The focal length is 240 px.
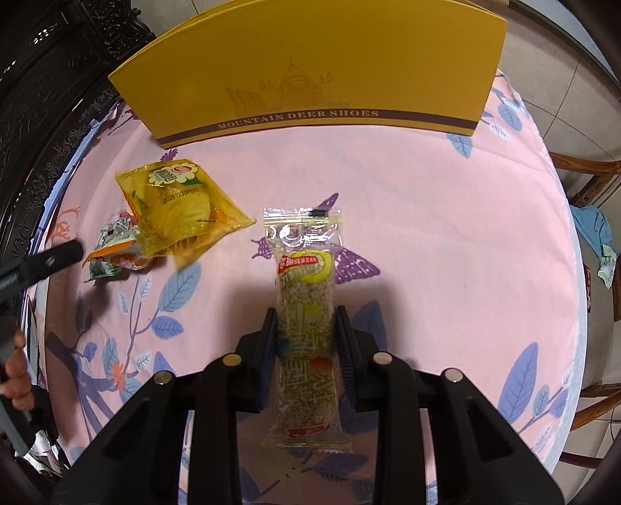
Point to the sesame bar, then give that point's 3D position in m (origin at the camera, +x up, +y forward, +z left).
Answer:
(306, 330), at (-0.033, 0.099, 0.001)

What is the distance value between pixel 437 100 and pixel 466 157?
2.02 inches

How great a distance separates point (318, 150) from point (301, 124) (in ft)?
0.117

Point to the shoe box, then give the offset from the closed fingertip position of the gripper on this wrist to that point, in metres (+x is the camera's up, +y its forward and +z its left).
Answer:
(311, 78), offset (0.165, 0.010, -0.001)

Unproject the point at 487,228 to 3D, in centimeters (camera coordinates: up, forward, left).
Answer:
(1.7, 12.9, -12.2)

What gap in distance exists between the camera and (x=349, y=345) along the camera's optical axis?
0.084m

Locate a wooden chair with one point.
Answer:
[590, 171]

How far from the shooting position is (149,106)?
16.0 centimetres

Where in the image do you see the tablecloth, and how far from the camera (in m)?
(408, 187), 0.151 m

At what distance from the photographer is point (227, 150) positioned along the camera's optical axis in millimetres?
197

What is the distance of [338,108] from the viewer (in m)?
0.165

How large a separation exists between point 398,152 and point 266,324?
0.502ft

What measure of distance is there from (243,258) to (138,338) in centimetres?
11.1

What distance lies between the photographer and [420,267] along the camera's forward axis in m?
0.130

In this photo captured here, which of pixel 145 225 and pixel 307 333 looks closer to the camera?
pixel 307 333

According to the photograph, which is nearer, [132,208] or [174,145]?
[132,208]

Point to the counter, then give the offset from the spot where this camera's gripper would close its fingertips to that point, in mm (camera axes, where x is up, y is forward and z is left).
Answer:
(427, 233), offset (49, 7, -74)

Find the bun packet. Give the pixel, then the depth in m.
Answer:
(183,206), 0.129 m

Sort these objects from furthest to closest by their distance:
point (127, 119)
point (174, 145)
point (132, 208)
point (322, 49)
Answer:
point (127, 119) > point (174, 145) > point (132, 208) > point (322, 49)

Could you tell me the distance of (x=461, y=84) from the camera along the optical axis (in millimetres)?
113

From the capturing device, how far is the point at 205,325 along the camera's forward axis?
140 millimetres

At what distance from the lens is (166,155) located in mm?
220

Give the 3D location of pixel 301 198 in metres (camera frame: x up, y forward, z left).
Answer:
(0.038, 0.162, 0.005)
